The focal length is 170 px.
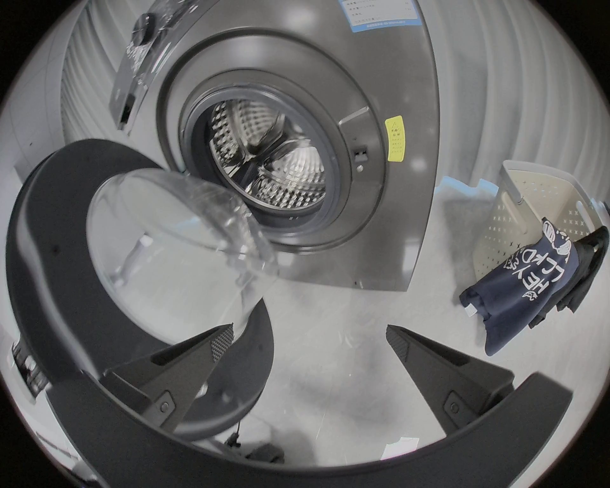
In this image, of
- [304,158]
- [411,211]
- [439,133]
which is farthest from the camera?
[304,158]

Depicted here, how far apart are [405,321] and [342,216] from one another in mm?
400

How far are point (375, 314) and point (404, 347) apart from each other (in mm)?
471

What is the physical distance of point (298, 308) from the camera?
60.4 centimetres

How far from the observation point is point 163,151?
27.3 centimetres

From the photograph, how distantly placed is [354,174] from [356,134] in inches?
2.34

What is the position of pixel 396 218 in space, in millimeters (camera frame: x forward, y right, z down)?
(254, 153, -42)

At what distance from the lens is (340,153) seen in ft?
0.670

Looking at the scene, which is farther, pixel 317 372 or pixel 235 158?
pixel 235 158

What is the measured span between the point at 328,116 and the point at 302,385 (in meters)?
0.658

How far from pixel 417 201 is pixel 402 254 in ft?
0.469

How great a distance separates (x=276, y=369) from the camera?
0.484 m

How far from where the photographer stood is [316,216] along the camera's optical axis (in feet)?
1.043

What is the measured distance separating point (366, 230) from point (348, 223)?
37 millimetres

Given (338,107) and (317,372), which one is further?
(317,372)

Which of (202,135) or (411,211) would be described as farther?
(202,135)

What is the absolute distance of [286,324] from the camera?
1.904 feet

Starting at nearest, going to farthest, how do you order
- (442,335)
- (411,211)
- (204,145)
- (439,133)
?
(439,133), (411,211), (204,145), (442,335)

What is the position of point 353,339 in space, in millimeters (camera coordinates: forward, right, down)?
(464, 151, 301)

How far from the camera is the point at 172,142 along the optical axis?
0.831 feet

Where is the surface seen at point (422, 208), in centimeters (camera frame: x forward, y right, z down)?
(22.0, 18.0, -5.4)

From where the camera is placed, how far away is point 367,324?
477 mm

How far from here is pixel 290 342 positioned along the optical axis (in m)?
0.530
